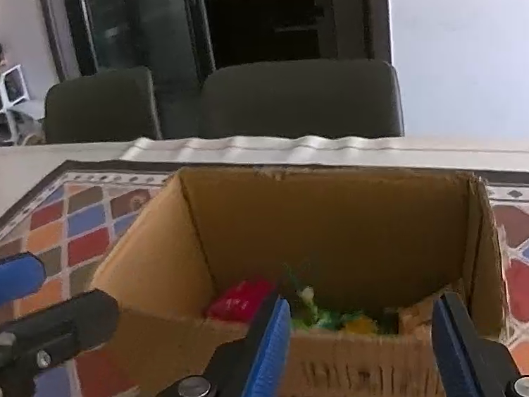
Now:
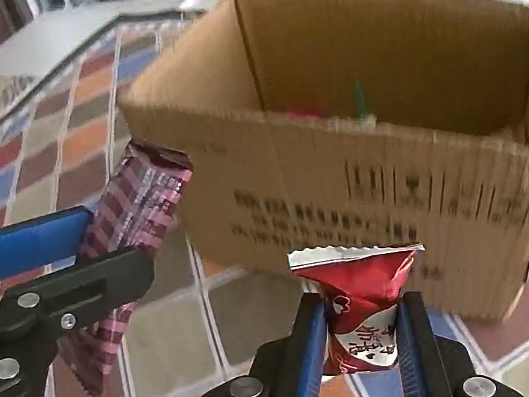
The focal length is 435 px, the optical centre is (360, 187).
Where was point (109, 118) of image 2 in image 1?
[63, 277]
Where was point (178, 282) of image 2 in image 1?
out of view
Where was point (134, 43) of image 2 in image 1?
[82, 195]
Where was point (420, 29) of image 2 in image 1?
[357, 205]
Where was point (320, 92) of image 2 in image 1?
[268, 265]
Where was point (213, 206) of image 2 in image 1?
hidden
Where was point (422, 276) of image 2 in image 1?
out of view
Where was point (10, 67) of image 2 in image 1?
out of view
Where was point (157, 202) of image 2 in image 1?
moved
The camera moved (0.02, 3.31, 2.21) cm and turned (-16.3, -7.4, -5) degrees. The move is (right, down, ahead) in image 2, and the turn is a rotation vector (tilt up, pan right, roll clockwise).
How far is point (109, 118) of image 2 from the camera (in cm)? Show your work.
Match in image 1: (63, 277)
Lens distortion: too large to triangulate
Depth ≈ 46.7 cm
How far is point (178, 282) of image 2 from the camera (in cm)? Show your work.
Match in image 1: out of view, so can't triangulate
Depth ≈ 30.5 cm
